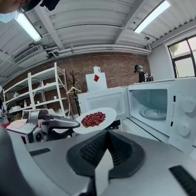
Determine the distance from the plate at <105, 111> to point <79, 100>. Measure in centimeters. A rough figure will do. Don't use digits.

Twenty-three centimetres.

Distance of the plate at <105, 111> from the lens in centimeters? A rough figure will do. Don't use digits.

Twenty-two centimetres.

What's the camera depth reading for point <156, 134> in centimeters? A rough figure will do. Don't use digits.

Twenty centimetres.

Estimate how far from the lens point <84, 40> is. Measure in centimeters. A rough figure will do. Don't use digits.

One hundred sixty-eight centimetres.

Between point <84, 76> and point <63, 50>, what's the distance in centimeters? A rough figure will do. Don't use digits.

One hundred four centimetres.

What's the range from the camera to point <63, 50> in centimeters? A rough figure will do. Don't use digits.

One hundred fifty-seven centimetres.

